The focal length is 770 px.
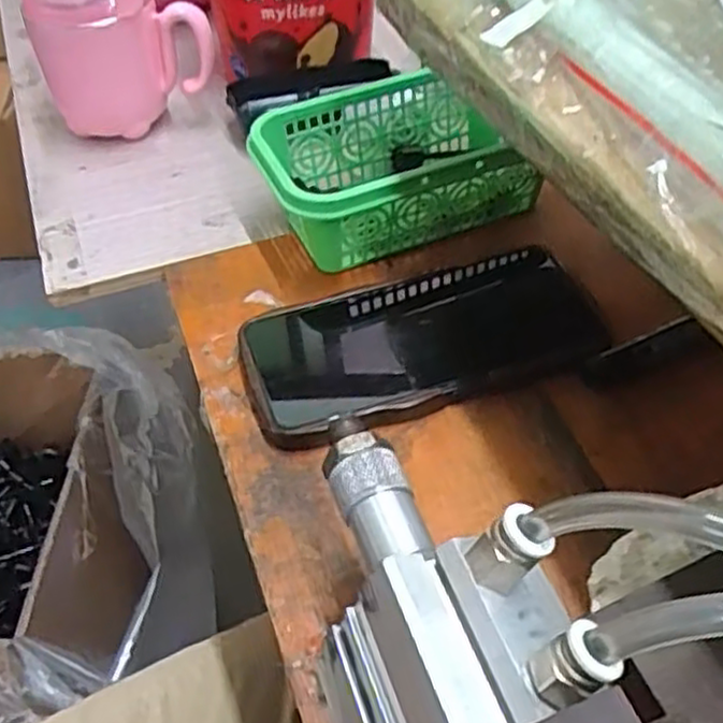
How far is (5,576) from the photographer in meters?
0.76

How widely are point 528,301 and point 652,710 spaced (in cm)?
29.5

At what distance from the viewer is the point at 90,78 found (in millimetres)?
489

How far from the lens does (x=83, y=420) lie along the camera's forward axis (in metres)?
0.68

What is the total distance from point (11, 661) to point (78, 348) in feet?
0.98

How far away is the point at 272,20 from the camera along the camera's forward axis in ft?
1.64

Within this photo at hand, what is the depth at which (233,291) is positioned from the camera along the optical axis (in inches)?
16.17

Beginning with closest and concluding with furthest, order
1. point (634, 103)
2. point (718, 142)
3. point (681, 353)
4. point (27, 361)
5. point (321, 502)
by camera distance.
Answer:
point (718, 142)
point (634, 103)
point (321, 502)
point (681, 353)
point (27, 361)

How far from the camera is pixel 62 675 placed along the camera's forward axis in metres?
0.56

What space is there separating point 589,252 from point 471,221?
6.5 centimetres

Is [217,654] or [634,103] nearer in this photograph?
[634,103]

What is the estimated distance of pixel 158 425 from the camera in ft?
2.10

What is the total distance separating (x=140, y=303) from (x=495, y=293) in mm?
979

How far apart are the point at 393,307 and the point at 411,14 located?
0.16m

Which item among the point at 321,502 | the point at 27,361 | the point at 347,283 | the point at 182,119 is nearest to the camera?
the point at 321,502

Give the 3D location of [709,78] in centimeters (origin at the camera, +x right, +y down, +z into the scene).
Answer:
(10.9, -8.9, 25.1)

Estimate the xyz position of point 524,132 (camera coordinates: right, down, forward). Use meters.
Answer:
(0.055, -0.077, 0.267)

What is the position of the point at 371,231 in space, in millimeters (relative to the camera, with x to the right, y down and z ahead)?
(4, -67, 402)

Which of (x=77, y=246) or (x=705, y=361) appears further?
(x=77, y=246)

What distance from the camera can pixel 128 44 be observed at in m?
0.47

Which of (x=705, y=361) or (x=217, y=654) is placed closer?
(x=705, y=361)

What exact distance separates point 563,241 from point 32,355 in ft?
1.80

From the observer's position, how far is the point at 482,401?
0.35 m
